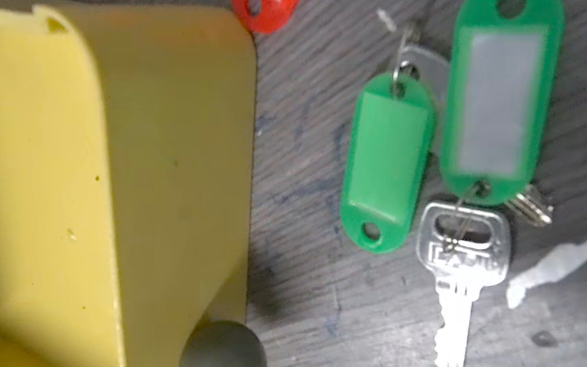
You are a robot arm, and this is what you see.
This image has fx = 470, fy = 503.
**Question:** Tell me which of the surface at (546,326) and the surface at (423,327) sits nearer to the lens.
**Answer:** the surface at (546,326)

**Question:** Say how far the yellow drawer seen at (11,217) is from the surface at (442,233). Use millimetres.
**Answer:** around 228 mm

**Question:** What is the distance between the camera and the yellow drawer seen at (11,217) in millimetres?
**Answer:** around 253 mm

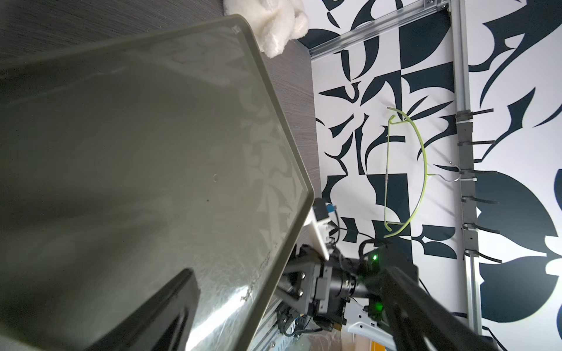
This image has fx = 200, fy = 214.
**Question:** Tell me which of the surface at (477,167) and the lid seen at (152,152) sits nearer to the lens.
**Answer:** the lid seen at (152,152)

**Question:** Say how far the lid seen at (152,152) is from the surface at (421,110). Use millimetres.
**Answer:** around 752 mm

**Question:** What is the distance between the camera and the surface at (492,61) in millimetres?
**Answer:** around 533 mm

